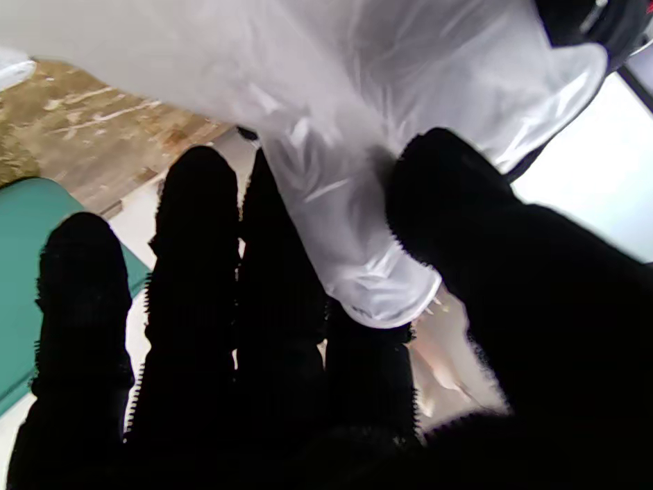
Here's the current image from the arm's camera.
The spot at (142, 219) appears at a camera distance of 71 cm.
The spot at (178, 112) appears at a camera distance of 47 cm.
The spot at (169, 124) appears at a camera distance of 49 cm.
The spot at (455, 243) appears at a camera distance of 7 cm.
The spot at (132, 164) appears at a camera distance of 50 cm.
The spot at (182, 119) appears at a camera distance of 50 cm.
